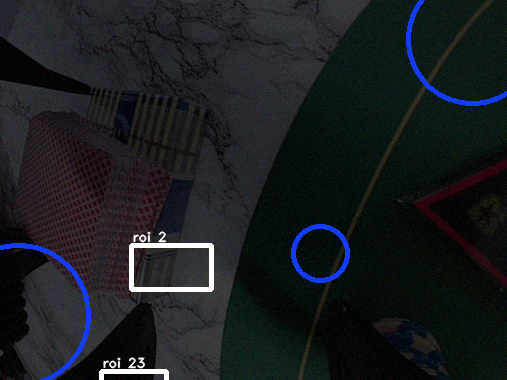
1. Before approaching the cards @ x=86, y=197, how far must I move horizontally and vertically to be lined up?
left by 6.2 cm, up by 2.6 cm
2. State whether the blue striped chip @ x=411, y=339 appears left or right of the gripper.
right
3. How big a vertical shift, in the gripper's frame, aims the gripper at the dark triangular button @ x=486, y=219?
up by 4.1 cm
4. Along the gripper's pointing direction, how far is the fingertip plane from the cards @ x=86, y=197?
around 3.4 cm
